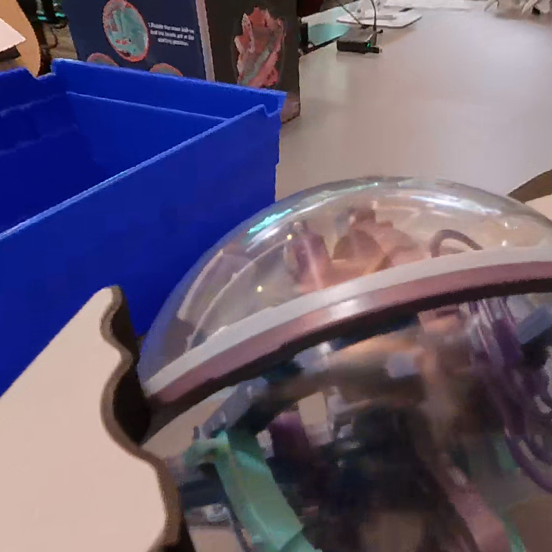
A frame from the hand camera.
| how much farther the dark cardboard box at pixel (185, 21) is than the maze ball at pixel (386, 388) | 18 inches |
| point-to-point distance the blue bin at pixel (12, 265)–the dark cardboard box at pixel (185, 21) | 15 inches |
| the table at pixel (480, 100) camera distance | 31 inches |
